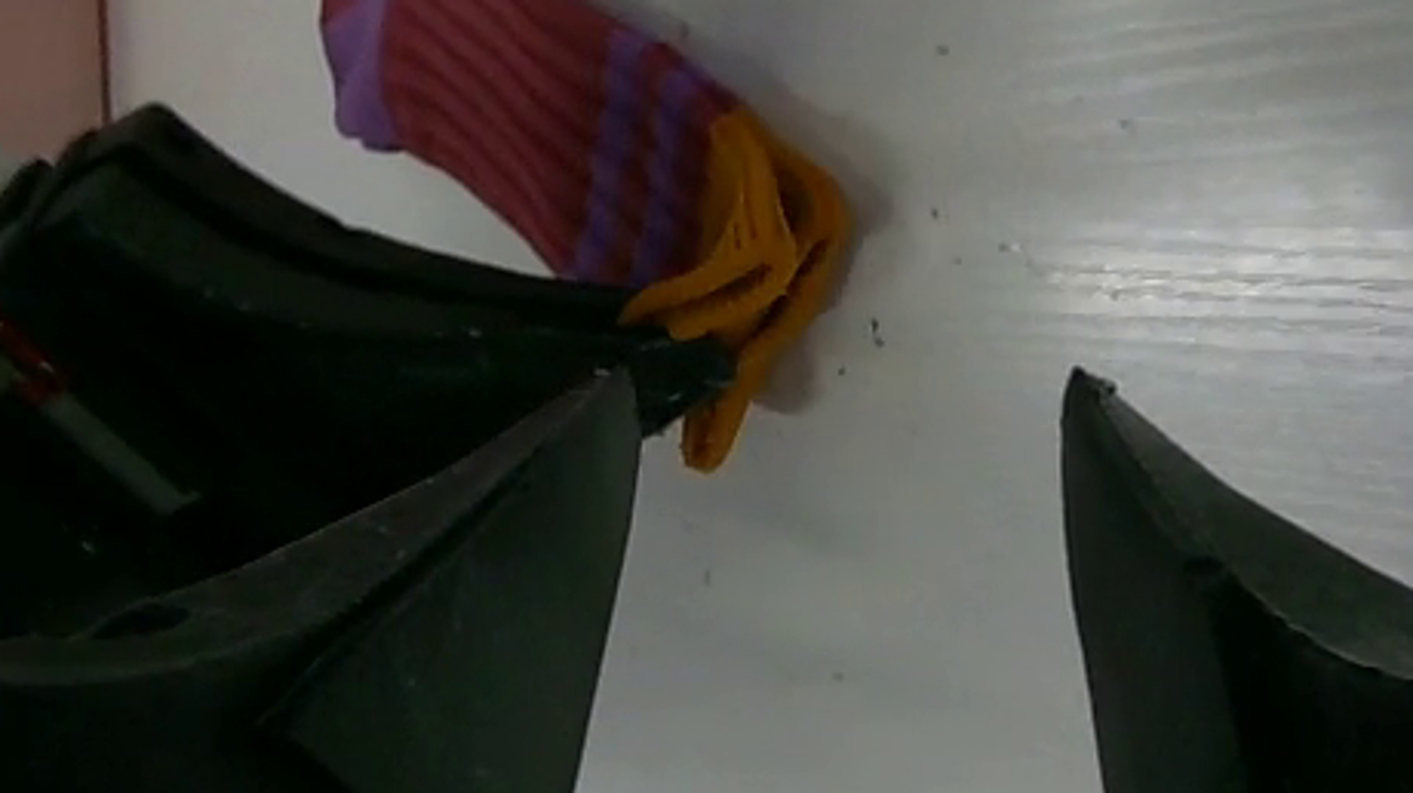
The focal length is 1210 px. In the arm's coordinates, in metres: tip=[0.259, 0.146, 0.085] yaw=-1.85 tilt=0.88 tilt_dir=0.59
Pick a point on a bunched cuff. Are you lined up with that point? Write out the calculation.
Bunched cuff: at (757, 250)
Spot straight below the gripper: (1172, 249)
Offset right in the image ≈ -0.082 m
Offset up in the image ≈ -0.014 m
Image right, in the arm's axes = (cos(yaw), sin(yaw)) = (cos(-1.85), sin(-1.85)) = (-0.276, -0.961)
Image up, in the arm's axes = (-sin(yaw), cos(yaw)) = (0.961, -0.276)
Move = offset right · image right + offset up · image up = -0.082 · (-0.276, -0.961) + (-0.014) · (0.961, -0.276) = (0.009, 0.083) m
New position = tip + move = (0.259, 0.146) + (0.009, 0.083) = (0.268, 0.229) m
Distance to move = √(0.009² + 0.083²) = 0.083 m
Lined up (within 0.02 m)? 0.083 ≥ 0.02, so no
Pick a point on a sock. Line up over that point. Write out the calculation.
Sock: at (468, 35)
Spot straight below the gripper: (1172, 249)
Offset right in the image ≈ -0.201 m
Offset up in the image ≈ 0.014 m
Image right, in the arm's axes = (cos(yaw), sin(yaw)) = (cos(-1.85), sin(-1.85)) = (-0.276, -0.961)
Image up, in the arm's axes = (-sin(yaw), cos(yaw)) = (0.961, -0.276)
Move = offset right · image right + offset up · image up = -0.201 · (-0.276, -0.961) + 0.014 · (0.961, -0.276) = (0.069, 0.189) m
New position = tip + move = (0.259, 0.146) + (0.069, 0.189) = (0.328, 0.335) m
Distance to move = √(0.069² + 0.189²) = 0.201 m
Already lined up (within 0.02 m)? 0.201 ≥ 0.02, so no
